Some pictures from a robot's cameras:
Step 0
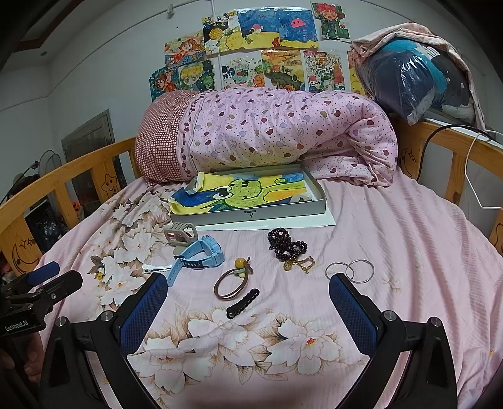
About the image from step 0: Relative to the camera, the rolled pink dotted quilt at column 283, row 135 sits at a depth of 0.48 meters.
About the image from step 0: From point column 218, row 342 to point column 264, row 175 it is 0.50 meters.
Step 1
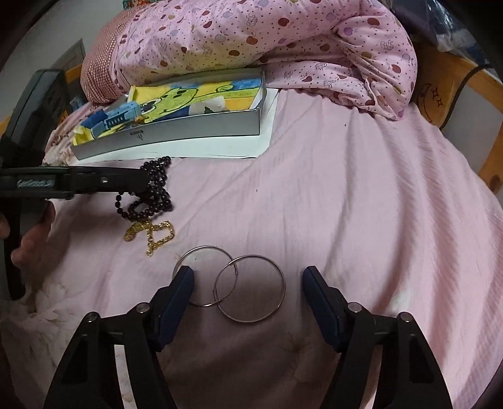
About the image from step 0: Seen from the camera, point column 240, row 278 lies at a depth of 0.28 meters.
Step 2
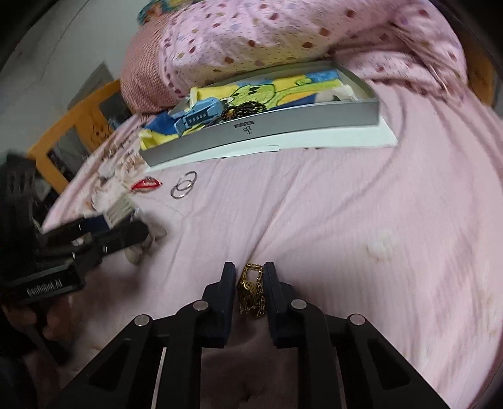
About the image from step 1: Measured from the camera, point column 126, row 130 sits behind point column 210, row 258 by 0.08 meters.
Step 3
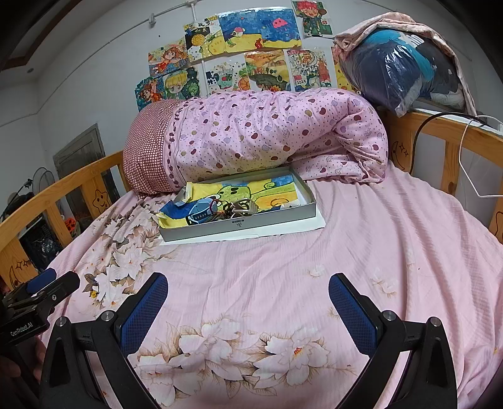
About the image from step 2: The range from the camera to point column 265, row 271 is 0.11 meters.
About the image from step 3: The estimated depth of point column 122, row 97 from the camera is 1.01 meters.
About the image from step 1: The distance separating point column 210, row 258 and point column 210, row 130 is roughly 0.16 meters.
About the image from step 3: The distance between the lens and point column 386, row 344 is 0.05 meters.
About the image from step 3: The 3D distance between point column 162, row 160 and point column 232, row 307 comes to 0.52 meters.
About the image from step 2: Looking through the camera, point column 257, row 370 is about 0.08 meters away.
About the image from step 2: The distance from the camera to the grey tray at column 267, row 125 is 0.20 meters.
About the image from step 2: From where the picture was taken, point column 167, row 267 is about 0.15 meters away.
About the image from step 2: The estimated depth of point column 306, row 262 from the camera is 0.11 meters.
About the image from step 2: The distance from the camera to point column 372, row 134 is 0.16 meters.
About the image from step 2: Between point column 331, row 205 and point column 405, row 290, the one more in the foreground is point column 405, row 290.
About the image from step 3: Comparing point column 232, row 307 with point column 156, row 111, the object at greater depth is point column 156, row 111.
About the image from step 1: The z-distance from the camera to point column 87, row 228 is 0.15 meters.
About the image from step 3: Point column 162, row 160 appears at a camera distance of 0.57 meters.
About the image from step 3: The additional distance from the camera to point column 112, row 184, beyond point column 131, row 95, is 0.47 meters.
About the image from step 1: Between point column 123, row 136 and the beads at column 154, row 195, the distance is 0.14 meters.
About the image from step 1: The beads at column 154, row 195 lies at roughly 0.15 meters from the camera.
